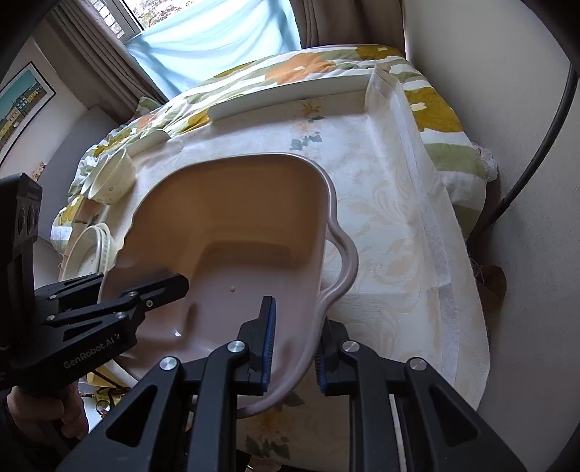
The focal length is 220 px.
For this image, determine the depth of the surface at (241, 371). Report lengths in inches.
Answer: 2.7 in
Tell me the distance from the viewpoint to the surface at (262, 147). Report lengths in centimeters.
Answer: 25.5 cm
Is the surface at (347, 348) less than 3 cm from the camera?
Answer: no
